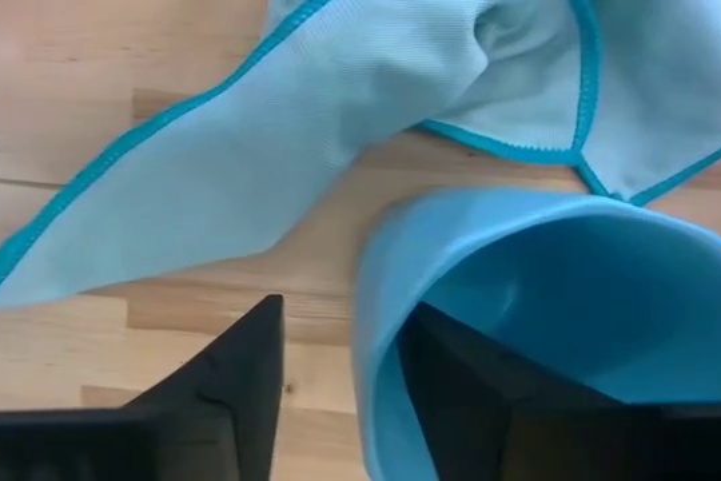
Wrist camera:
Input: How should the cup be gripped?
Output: Gently, by its rim
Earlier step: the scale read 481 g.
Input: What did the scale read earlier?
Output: 481 g
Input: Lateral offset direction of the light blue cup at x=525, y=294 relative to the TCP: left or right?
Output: Right.
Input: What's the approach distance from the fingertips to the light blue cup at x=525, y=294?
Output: 5.6 cm.
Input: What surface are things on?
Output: They are on a light wooden surface.
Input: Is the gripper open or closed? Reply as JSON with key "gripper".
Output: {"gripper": "open"}
